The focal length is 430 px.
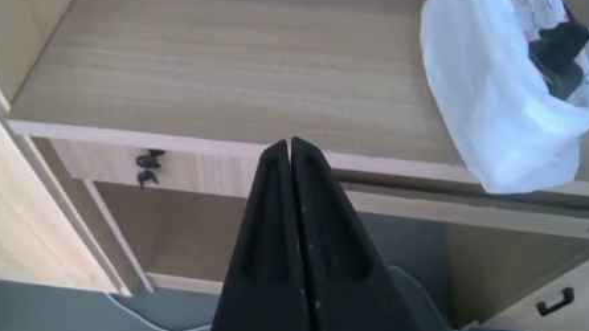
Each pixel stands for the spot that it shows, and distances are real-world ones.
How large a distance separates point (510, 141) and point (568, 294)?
0.52 metres

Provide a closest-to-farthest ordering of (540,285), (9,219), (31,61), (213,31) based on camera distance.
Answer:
(31,61) → (213,31) → (9,219) → (540,285)

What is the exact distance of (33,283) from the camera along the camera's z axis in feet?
3.44

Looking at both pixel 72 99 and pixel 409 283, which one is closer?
pixel 72 99

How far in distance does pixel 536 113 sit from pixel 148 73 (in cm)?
42.0

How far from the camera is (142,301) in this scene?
1062 mm

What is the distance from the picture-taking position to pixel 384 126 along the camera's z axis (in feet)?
1.70

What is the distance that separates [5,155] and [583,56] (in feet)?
2.38

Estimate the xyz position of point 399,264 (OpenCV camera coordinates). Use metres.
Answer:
(0.270, 0.261, 1.162)

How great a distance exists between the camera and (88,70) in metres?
0.52

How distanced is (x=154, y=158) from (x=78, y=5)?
0.895 feet

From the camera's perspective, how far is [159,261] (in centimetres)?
99.4

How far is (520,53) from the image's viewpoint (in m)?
0.41

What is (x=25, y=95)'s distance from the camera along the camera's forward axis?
491 mm

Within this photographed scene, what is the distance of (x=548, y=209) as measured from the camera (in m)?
0.60

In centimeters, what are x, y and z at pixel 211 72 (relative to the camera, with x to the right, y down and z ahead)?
(-10.7, -11.7, 54.2)

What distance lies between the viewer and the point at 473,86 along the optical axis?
0.46 m

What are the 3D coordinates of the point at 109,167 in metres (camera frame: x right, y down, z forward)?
(-0.251, 0.004, 0.560)

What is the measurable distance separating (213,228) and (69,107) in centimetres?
61.7

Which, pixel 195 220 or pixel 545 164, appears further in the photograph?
pixel 195 220

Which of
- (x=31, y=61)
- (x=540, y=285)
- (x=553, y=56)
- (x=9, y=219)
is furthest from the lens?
(x=540, y=285)

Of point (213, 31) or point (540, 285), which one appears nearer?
point (213, 31)

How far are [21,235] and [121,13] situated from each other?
463 millimetres
